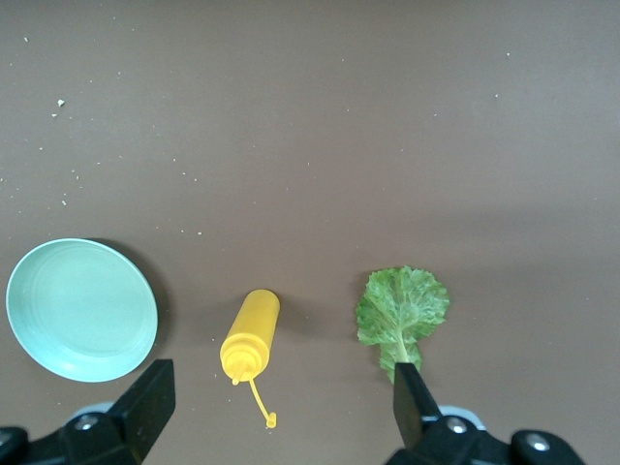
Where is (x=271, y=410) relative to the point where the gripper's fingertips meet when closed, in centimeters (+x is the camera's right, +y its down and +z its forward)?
(-4.7, 19.0, 36.6)

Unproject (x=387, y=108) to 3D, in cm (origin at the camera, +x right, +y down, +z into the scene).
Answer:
(8.9, -14.9, 44.2)

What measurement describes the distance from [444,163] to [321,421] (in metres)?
0.390

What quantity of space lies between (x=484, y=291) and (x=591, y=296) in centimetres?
13.7

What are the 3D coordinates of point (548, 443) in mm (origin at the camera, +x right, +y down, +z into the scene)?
(59, 52, 93)

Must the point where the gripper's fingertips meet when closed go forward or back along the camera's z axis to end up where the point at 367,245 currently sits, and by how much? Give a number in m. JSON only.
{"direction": "forward", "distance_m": 0.313}

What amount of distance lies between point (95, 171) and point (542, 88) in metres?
0.550

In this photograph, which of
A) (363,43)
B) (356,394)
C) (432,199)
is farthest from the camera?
(356,394)

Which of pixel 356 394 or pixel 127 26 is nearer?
pixel 127 26

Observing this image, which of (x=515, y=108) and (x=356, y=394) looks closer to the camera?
(x=515, y=108)

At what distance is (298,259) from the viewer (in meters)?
0.483

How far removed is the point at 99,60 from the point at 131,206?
177 millimetres

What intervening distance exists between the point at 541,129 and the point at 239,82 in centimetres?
36.1

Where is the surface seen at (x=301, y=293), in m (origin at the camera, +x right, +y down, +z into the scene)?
(-0.014, 0.077, 0.492)

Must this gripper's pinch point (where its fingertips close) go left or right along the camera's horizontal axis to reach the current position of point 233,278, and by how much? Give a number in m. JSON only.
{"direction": "left", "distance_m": 0.092}

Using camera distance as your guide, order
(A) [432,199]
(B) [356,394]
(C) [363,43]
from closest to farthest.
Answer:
(C) [363,43]
(A) [432,199]
(B) [356,394]

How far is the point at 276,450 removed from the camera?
1.781 ft

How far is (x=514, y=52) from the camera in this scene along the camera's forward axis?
425mm

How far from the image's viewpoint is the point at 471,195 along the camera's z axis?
0.459 metres

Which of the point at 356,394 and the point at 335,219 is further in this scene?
the point at 356,394

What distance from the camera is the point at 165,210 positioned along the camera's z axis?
47.6 centimetres

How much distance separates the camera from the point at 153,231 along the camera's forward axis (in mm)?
482

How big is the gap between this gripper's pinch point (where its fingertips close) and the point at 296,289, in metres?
0.328

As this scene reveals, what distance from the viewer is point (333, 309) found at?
1.625 feet

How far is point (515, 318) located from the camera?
488 mm

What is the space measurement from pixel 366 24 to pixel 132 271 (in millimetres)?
416

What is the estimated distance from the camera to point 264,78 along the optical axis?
44.0cm
